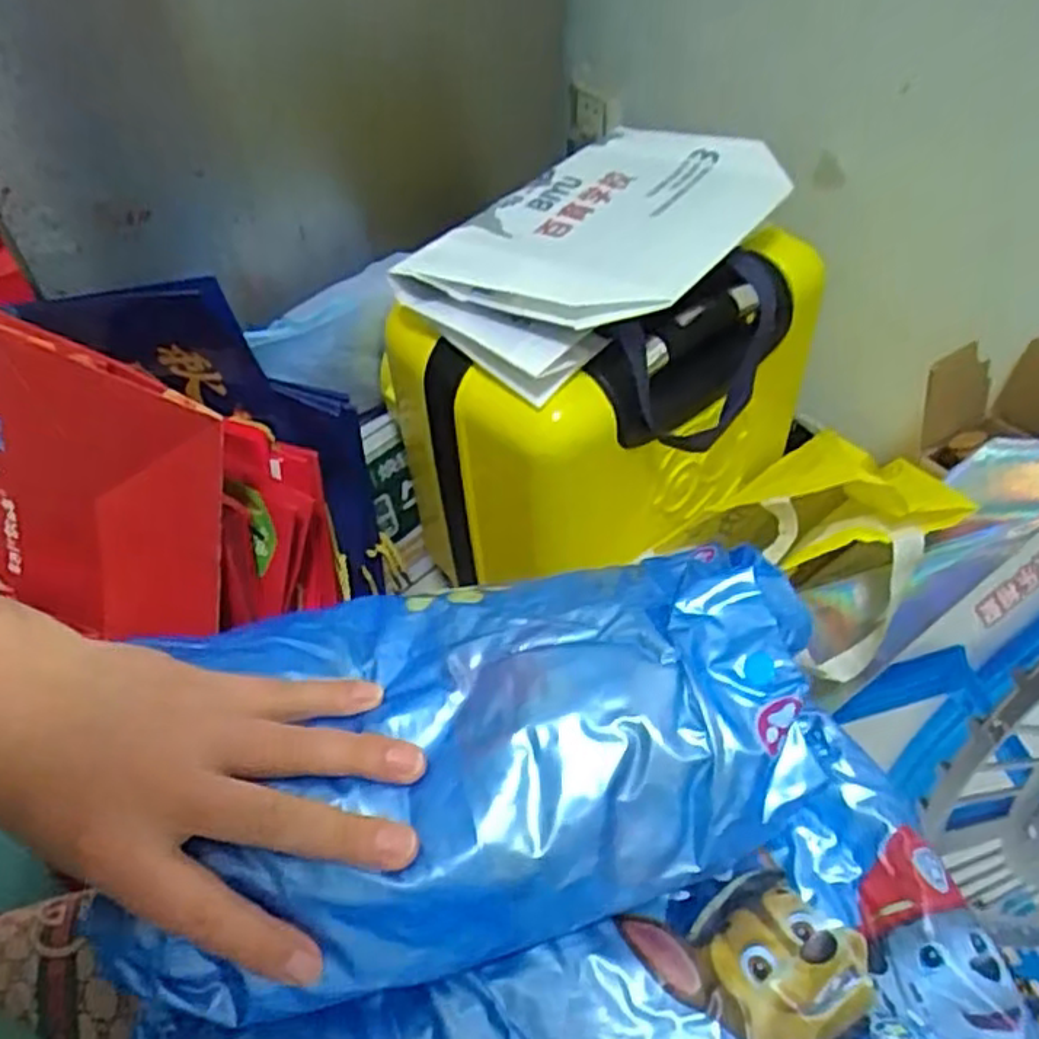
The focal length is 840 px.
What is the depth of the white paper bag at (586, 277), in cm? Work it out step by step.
Endpoints: (471, 361), (761, 140)
True size ≈ 29.1 cm
Size in the image = sqrt((761 - 471)^2 + (361 - 140)^2) = 365 px
Depth = focal length * true size / size in the image = 840 * 29.1 / 365 = 67.0 cm
